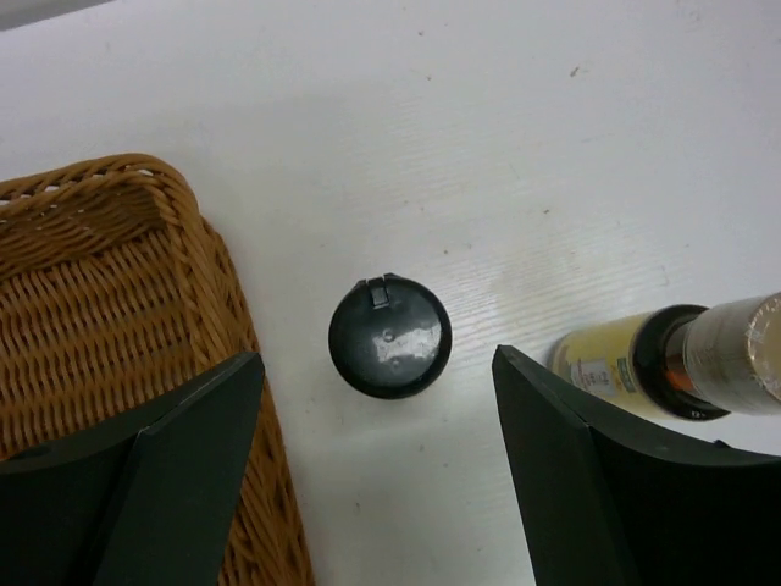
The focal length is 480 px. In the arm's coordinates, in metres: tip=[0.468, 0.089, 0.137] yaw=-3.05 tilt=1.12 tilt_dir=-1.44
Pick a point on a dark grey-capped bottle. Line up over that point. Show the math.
Dark grey-capped bottle: pixel (391, 338)
Going straight down, the gripper lands at: (379, 362)
Gap right in the image ≈ 0.004 m
Gap up in the image ≈ 0.007 m
Image right, in the arm's axes = (cos(yaw), sin(yaw)) = (cos(-3.05), sin(-3.05)) = (-0.996, -0.091)
Image up, in the arm's axes = (-sin(yaw), cos(yaw)) = (0.091, -0.996)
Move = gap right * image right + gap up * image up = 0.004 * (-0.996, -0.091) + 0.007 * (0.091, -0.996) = (-0.003, -0.007) m
Target = tip + move = (0.468, 0.089) + (-0.003, -0.007) = (0.465, 0.082) m
Length of the move = sqrt((-0.003)^2 + (-0.007)^2) = 0.008 m
Lined up already (within 0.02 m)? 0.008 < 0.02, so yes
